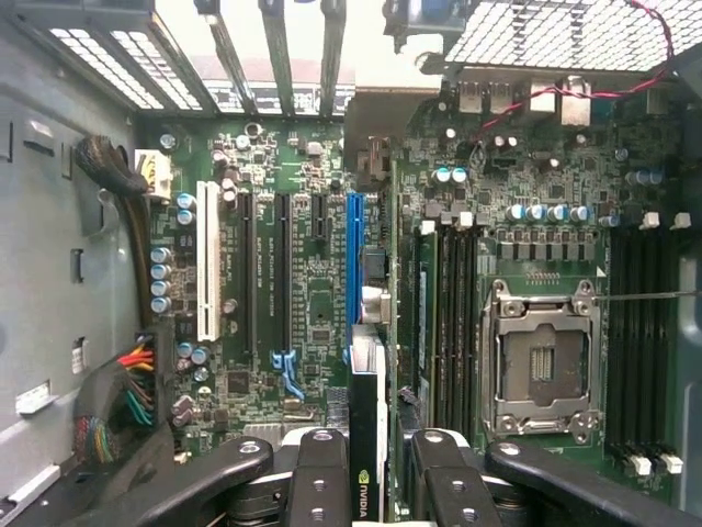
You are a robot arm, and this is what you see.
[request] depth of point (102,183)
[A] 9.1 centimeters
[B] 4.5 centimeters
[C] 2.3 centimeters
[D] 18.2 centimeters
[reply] [D] 18.2 centimeters
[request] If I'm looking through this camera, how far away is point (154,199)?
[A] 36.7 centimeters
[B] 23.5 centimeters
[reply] [B] 23.5 centimeters
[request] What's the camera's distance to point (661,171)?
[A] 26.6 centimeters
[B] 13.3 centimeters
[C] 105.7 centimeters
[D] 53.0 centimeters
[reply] [A] 26.6 centimeters
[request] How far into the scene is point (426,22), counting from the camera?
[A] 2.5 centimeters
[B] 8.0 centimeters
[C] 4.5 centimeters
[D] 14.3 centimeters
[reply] [D] 14.3 centimeters
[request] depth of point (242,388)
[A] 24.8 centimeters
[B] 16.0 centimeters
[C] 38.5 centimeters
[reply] [A] 24.8 centimeters
